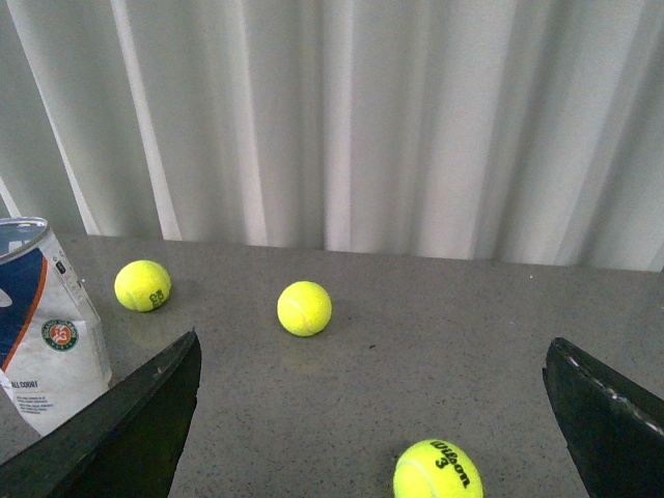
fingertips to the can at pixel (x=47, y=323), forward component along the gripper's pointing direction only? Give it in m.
Along the tool axis, the can at pixel (x=47, y=323) sits beyond the tool tip by 0.163 metres.

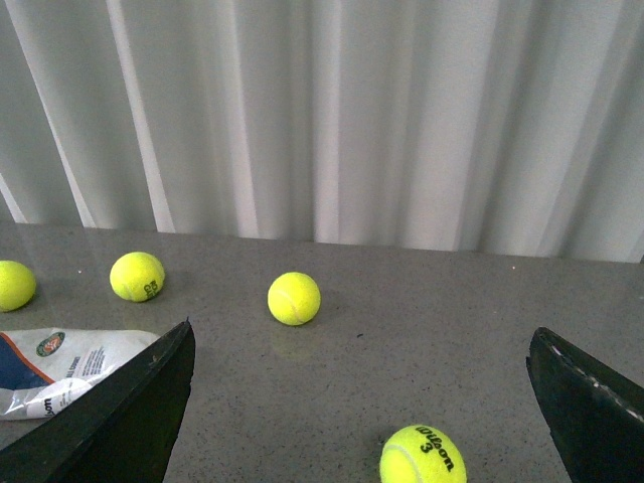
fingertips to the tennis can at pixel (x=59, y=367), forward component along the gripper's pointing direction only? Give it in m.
Along the tool axis, the tennis can at pixel (x=59, y=367) sits beyond the tool tip by 0.199 metres.

